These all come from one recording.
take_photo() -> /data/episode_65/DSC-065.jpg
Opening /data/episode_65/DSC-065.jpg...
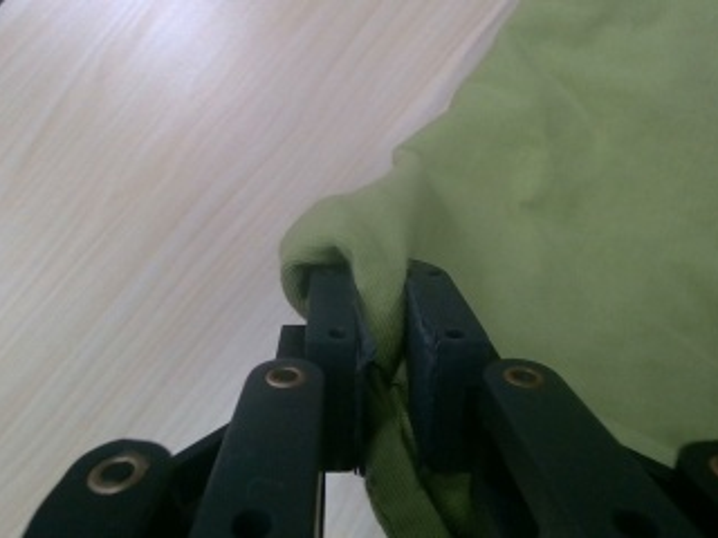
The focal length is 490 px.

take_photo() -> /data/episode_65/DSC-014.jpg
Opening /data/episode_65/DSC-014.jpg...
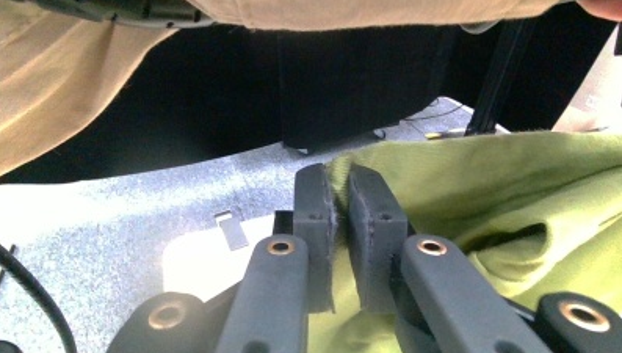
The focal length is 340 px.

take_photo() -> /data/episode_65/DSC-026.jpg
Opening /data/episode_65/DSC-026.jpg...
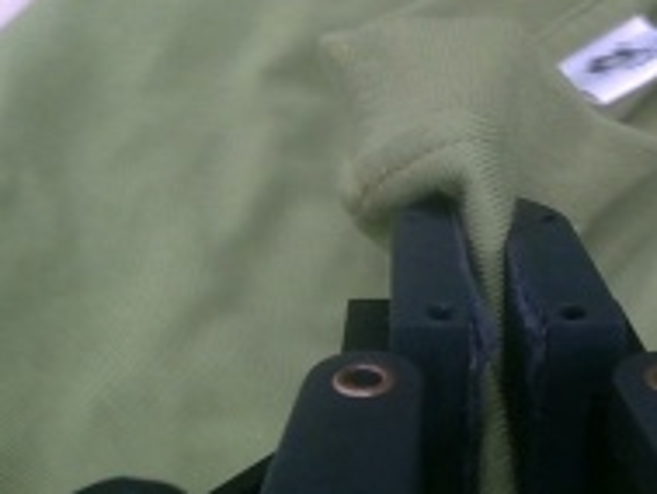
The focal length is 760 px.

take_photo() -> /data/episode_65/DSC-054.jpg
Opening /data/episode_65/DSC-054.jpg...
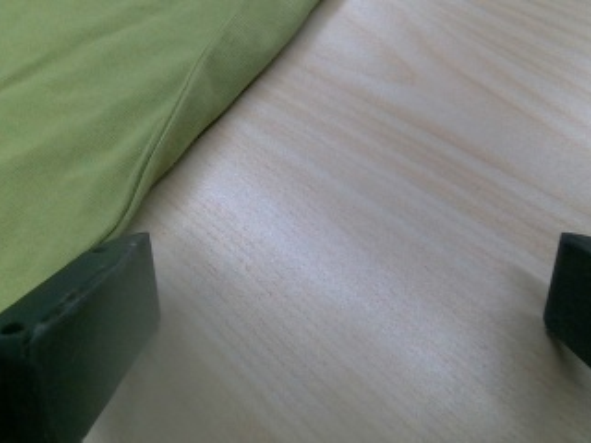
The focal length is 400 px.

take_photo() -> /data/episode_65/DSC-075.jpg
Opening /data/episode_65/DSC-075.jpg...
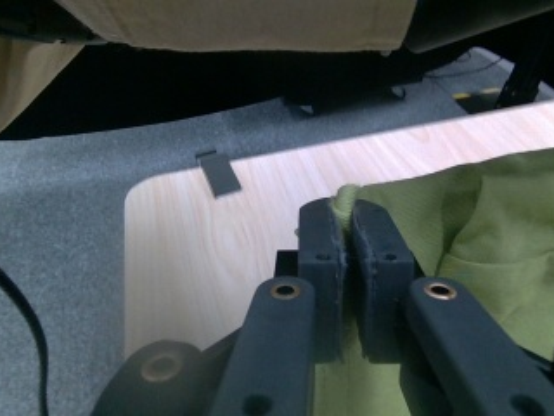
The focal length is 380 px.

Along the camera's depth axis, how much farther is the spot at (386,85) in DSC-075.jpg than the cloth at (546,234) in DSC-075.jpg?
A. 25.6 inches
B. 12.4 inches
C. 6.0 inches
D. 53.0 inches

D.

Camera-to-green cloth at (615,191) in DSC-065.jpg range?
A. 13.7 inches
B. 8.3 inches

B.

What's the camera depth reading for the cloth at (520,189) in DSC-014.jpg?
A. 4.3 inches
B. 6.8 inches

A.

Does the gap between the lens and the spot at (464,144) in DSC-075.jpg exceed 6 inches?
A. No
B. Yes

B.

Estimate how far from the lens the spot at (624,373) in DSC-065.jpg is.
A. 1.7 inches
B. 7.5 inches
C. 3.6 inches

B.

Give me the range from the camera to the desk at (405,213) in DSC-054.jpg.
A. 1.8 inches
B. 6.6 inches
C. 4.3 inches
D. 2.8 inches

C.

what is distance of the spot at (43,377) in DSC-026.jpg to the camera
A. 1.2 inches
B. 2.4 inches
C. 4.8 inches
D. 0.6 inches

C.

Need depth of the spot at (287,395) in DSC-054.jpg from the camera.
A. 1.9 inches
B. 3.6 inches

B.

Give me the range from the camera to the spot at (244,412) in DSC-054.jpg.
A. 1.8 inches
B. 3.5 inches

B.

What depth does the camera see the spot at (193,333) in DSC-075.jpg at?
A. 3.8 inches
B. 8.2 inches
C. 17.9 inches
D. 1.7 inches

B.

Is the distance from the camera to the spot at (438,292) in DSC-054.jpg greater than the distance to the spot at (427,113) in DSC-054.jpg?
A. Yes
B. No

B.

